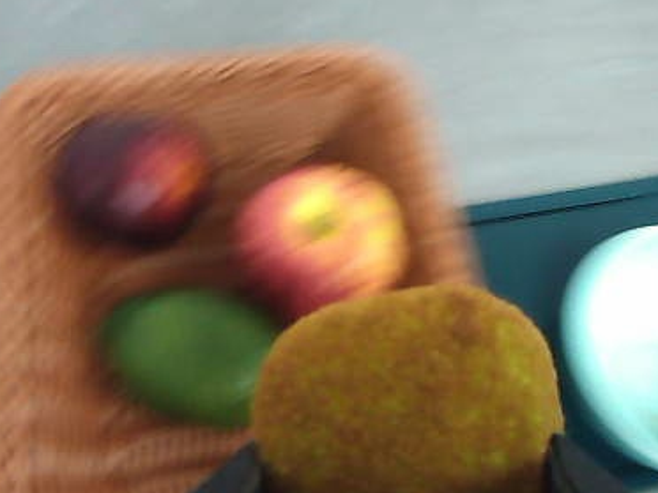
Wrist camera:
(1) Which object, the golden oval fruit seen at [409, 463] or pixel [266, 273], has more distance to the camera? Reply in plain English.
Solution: Of the golden oval fruit seen at [409, 463] and pixel [266, 273], the more remote from the camera is pixel [266, 273].
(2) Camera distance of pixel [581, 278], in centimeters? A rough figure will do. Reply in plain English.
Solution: The camera is separated from pixel [581, 278] by 42 centimeters.
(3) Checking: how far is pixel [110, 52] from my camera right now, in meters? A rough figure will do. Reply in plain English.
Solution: From the viewpoint of this photo, pixel [110, 52] is 0.47 meters away.
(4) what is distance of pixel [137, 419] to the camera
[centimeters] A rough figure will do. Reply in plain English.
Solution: Pixel [137, 419] sits 37 centimeters from the camera.
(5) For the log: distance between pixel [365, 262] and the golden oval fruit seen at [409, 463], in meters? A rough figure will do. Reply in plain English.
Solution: The golden oval fruit seen at [409, 463] lies at a distance from pixel [365, 262] of about 0.24 meters.
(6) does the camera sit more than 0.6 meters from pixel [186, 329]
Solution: no
